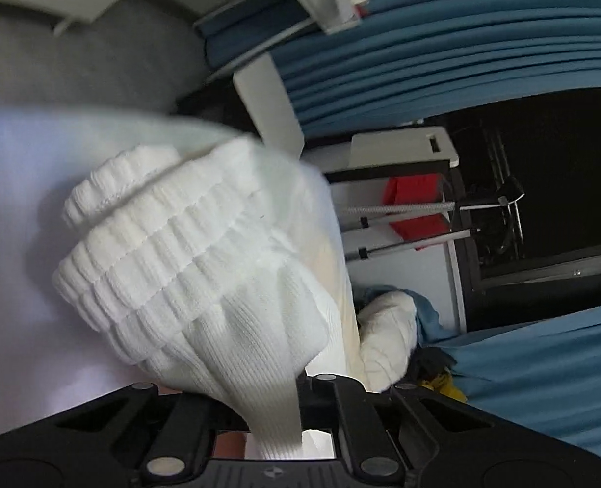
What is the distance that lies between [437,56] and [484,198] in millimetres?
645

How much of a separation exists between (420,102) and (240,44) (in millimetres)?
862

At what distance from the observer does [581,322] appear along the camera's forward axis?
1.203 m

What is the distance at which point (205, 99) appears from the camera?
1.267m

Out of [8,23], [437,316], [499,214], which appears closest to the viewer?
[8,23]

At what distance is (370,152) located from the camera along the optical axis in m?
1.187

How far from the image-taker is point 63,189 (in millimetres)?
162

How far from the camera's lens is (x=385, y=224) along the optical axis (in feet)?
4.974

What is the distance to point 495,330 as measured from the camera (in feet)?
4.392

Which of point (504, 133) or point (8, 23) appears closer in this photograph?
point (8, 23)

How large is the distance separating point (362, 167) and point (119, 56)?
91.8 centimetres

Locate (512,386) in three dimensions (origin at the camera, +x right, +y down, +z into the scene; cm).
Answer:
(100.5, 63.5, 141.0)

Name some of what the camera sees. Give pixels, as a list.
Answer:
- white ribbed sock [193, 264]
- metal rack [414, 246]

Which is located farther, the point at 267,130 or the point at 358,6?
the point at 358,6

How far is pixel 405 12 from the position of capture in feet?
4.358

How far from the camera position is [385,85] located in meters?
1.432

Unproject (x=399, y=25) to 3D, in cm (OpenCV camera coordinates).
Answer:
(44.5, -96.6, 136.9)

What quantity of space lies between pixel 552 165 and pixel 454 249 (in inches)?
25.87
